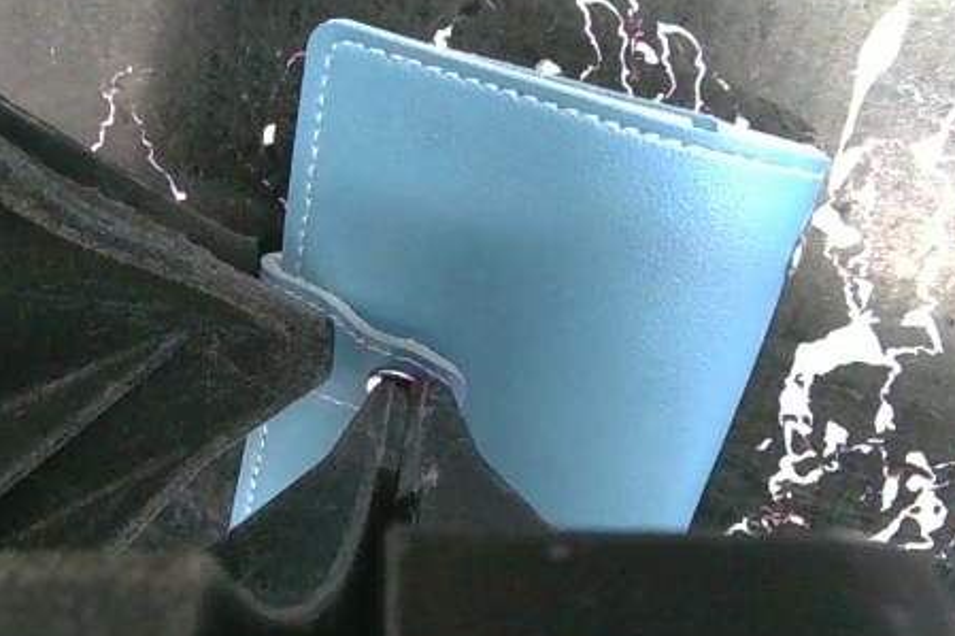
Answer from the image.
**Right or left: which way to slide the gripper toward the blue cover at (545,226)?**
right

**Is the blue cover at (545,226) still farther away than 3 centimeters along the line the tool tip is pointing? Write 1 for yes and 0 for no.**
0

